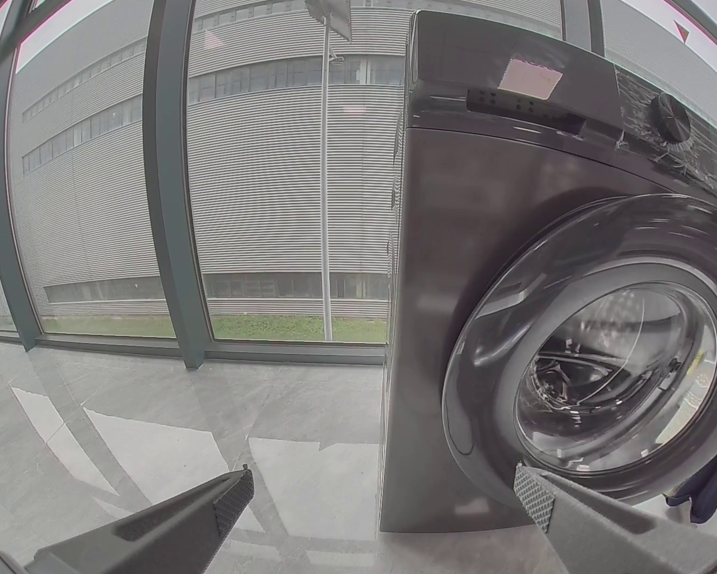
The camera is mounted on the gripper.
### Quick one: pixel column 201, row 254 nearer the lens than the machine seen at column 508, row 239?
no

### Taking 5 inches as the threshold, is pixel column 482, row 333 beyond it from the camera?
yes

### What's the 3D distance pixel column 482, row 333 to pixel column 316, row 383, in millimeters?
861 millimeters

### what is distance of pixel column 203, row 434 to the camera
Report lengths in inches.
29.3 inches

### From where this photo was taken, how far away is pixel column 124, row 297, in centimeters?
115.2 centimeters

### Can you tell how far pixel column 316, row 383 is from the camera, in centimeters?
100.9 centimeters

